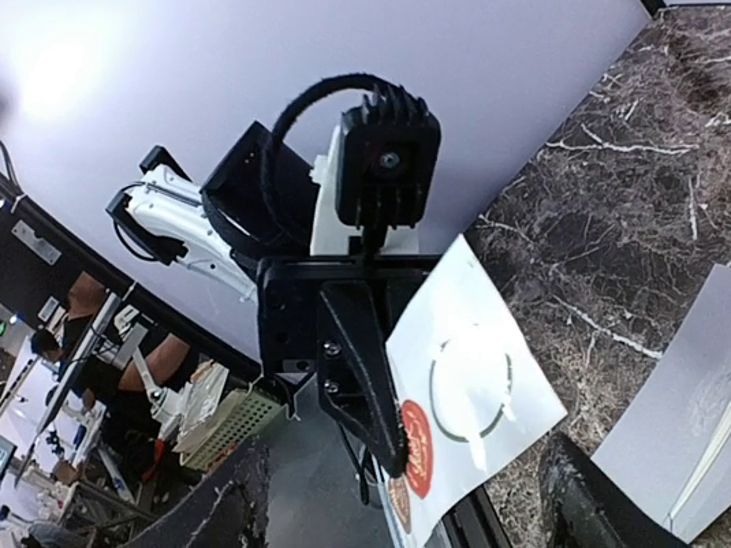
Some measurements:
Input: If the sticker strip at column 506, row 364 were packed so it is in the same image column as the envelope at column 723, row 395, would that mean pushing it left?
1) yes 2) no
Output: 2
Input: Which direction, right or left, in the image should the sticker strip at column 506, row 364 be carried to place it onto the envelope at column 723, row 395?
1) left 2) right
Output: 2
Input: Of the sticker strip at column 506, row 364 and the envelope at column 723, row 395, is the envelope at column 723, row 395 the one that isn't nearer the camera?
1) no 2) yes
Output: 2
